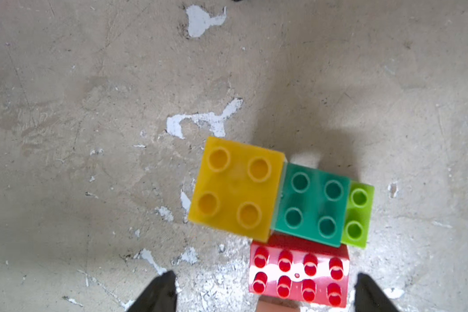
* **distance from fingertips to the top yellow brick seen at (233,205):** 31 millimeters
